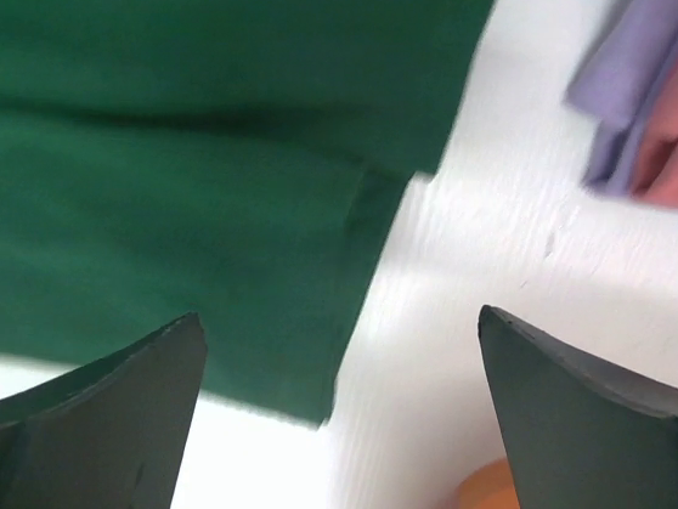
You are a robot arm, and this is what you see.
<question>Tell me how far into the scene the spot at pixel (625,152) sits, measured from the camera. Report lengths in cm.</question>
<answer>20.4</answer>
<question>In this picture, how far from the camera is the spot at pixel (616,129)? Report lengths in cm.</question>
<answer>20.7</answer>
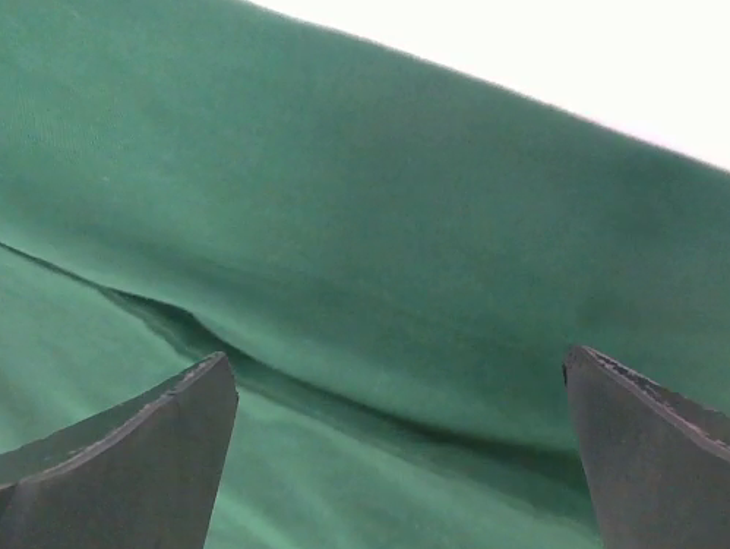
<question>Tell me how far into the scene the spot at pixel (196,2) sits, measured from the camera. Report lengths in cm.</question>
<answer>19.3</answer>
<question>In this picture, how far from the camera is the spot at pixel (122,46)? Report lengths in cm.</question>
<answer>20.5</answer>
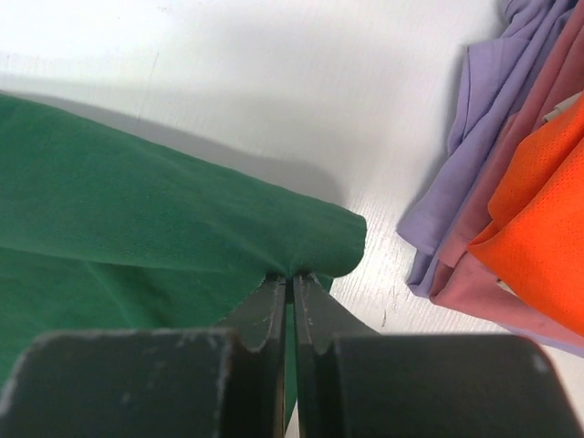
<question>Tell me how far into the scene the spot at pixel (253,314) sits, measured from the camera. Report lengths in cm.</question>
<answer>8.8</answer>
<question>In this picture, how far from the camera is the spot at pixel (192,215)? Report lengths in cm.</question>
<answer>19.1</answer>
